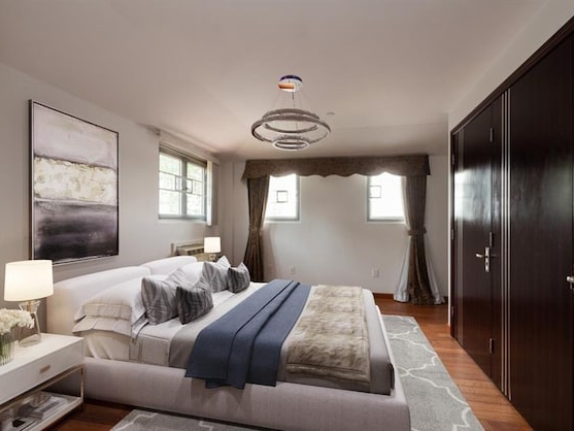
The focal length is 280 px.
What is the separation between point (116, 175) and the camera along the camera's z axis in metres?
3.00

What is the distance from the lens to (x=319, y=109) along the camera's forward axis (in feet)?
11.2

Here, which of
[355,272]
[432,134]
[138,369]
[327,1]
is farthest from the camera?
[355,272]

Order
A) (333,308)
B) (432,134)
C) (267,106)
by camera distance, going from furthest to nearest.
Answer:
(432,134), (267,106), (333,308)

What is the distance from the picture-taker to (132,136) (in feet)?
10.6

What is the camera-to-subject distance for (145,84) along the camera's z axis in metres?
2.75

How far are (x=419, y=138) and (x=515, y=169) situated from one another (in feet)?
8.26

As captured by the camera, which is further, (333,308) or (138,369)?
(333,308)

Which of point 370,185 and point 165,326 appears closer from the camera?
point 165,326

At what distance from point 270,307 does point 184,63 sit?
226 centimetres

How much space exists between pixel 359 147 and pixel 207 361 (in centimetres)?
387

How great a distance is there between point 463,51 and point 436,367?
8.97 feet

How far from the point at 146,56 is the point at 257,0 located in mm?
1219

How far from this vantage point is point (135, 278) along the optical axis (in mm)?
2657

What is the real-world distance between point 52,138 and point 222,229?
10.8 feet

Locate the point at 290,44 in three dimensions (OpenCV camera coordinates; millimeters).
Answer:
(31, -1300, 2131)

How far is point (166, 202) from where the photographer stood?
3936 mm

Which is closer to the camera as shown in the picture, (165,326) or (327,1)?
(327,1)

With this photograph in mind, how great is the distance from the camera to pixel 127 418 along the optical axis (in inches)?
76.8

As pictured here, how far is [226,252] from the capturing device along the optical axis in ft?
17.9

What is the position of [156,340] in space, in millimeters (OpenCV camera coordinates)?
(-933, 901, 2064)

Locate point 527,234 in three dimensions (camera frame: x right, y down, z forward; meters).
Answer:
(1.62, 0.13, 1.79)

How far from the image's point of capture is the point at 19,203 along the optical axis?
218 centimetres
